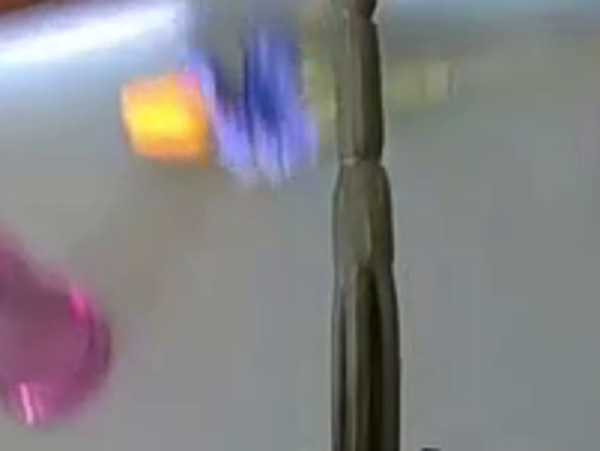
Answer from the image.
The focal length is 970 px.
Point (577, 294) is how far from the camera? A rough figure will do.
around 41 cm

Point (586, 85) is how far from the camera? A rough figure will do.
around 45 cm

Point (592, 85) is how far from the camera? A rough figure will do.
around 45 cm

